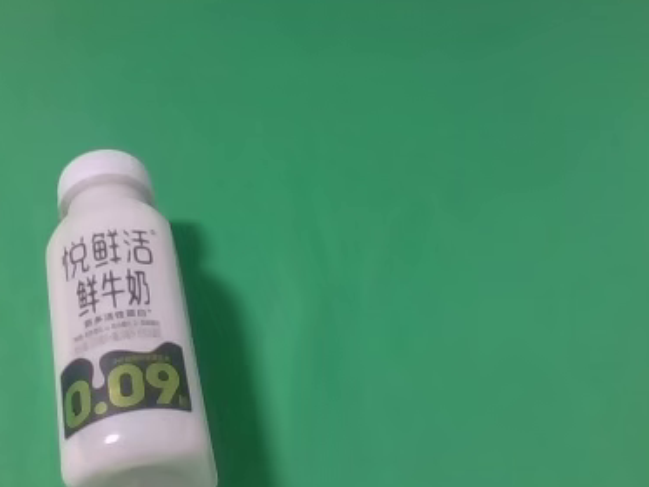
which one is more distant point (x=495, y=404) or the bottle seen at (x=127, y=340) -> point (x=495, y=404)
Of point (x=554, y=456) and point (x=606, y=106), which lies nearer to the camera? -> point (x=554, y=456)
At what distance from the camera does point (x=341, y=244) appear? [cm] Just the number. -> 48.3
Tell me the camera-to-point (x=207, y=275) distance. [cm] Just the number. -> 46.7
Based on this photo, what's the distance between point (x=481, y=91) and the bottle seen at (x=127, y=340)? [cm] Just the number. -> 26.6
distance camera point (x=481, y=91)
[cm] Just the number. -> 55.7
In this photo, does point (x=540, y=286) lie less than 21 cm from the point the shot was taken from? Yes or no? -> No.
